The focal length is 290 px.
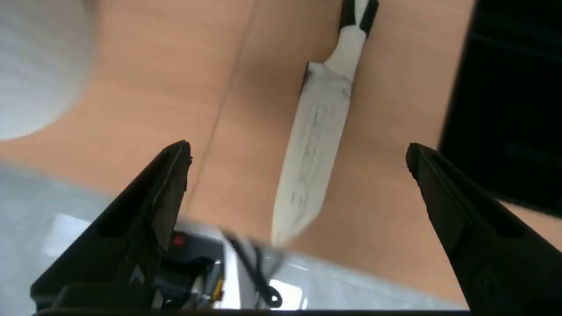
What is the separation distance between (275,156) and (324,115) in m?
0.059

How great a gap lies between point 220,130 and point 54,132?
0.161m

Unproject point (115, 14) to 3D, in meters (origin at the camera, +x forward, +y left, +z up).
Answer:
(0.290, 0.167, 0.145)

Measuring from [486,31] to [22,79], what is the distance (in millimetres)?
407

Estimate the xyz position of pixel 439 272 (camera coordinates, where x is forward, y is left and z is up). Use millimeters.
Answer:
(252, -142, -103)

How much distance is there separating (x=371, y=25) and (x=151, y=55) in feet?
0.704

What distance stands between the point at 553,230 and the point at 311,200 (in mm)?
220

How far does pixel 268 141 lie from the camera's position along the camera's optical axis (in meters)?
0.270

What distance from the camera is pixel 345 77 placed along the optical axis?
0.260 m

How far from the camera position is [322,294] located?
1.016 metres

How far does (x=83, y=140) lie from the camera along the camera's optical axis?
0.897 ft

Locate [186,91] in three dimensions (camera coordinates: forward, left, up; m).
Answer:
(0.278, 0.090, 0.063)

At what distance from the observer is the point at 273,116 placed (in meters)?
0.273

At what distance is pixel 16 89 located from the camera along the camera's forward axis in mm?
219

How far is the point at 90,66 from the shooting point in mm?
278

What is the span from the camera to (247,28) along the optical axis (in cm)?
28.5

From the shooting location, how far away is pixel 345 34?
260 millimetres

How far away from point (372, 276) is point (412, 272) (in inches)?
1.39
